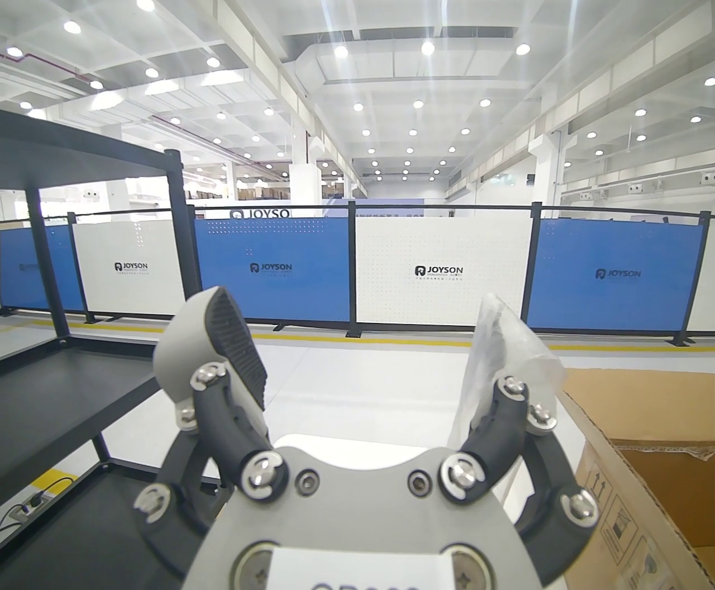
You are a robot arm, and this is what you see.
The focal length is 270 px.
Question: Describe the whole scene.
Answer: A grey and black two-fingered gripper is in the foreground, with clear plastic at its right finger. A black shelving unit stands on the left and an open cardboard box is at the lower right. Behind them, blue and white JOYSON panels line a bright hall with a white floor and many ceiling lights.

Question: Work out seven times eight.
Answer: 56

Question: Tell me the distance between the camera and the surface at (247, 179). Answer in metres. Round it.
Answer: around 9.7 metres

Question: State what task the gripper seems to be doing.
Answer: Possibly handling clear plastic packaging

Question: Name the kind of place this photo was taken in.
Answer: A large industrial hall

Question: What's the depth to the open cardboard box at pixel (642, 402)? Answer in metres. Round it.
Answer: around 0.3 metres

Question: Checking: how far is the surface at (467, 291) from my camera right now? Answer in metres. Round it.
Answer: around 2.3 metres

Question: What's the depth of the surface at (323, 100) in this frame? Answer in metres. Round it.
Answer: around 8.7 metres

